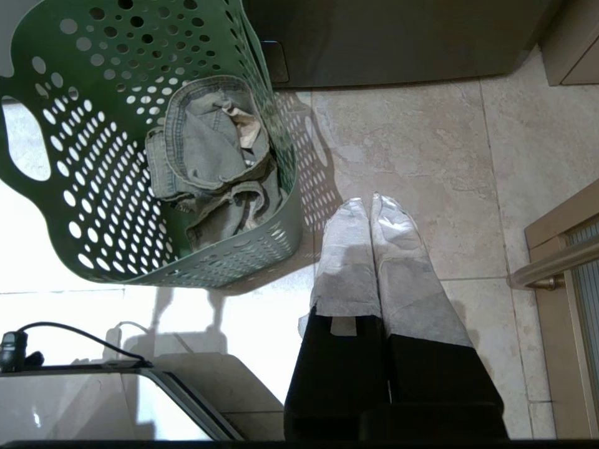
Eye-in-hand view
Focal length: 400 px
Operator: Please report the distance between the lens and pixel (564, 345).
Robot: About 548 millimetres from the camera.
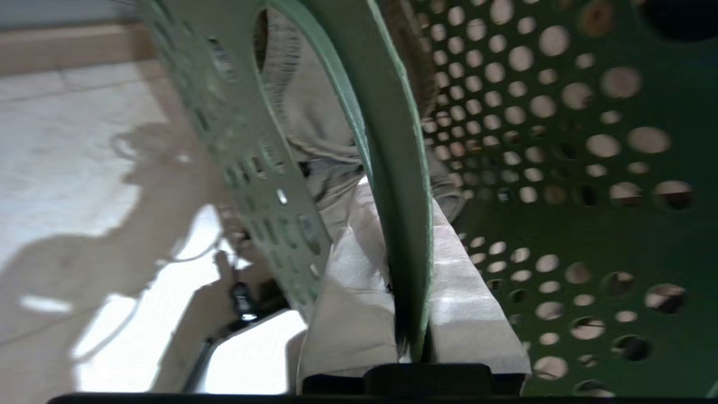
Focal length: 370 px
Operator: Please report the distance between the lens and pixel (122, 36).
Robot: About 620 millimetres from the camera.
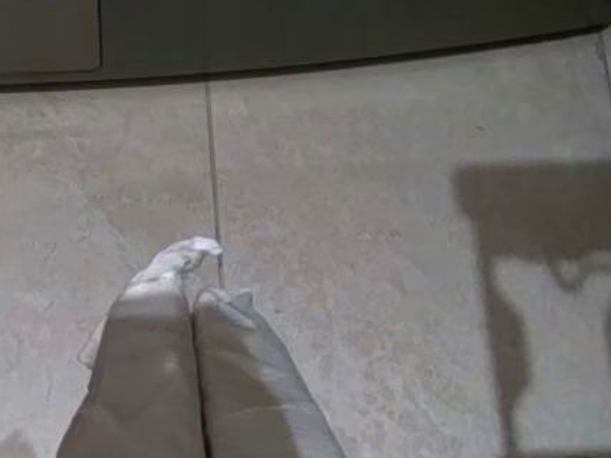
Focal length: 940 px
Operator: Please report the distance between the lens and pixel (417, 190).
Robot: About 793 millimetres from the camera.
